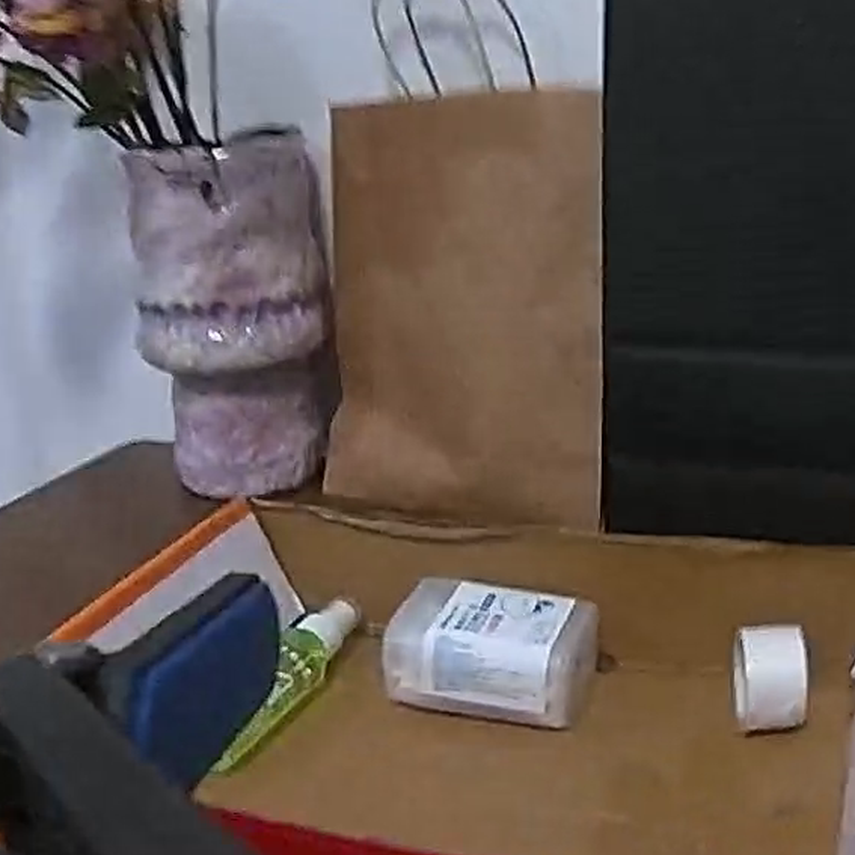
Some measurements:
A list of the two items meant to run from right to left was accidentally written left to right. Which item heads that mistaken list, the white tape roll or the white bottle at 462,646?
Answer:
The white bottle
Would sliding the white bottle at 462,646 leftward in the image start closing the horizontal gap to the white tape roll?
Answer:
No
